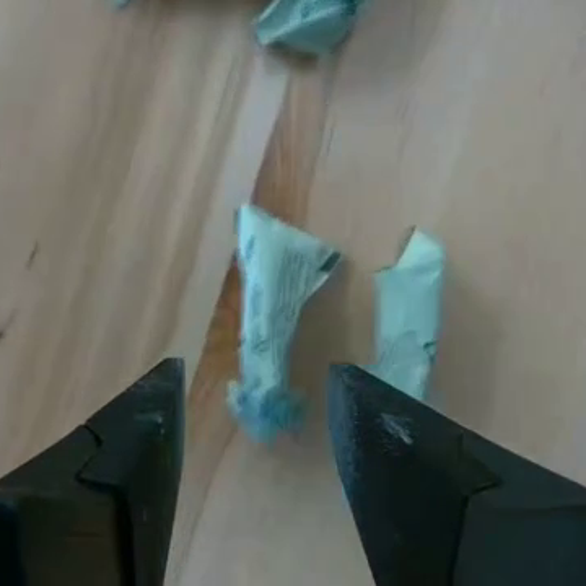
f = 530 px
Q: left/right + up/down from the gripper axis to the crumpled packet at pixel column 271, row 318
Answer in centimetres. Digits only. Count right and up as positive.
A: +0.2, +1.2
Q: How far away along the pointing direction is the crumpled packet at pixel column 271, row 318 from the gripper fingertips (centimetres)? Digits only.
A: 1.0
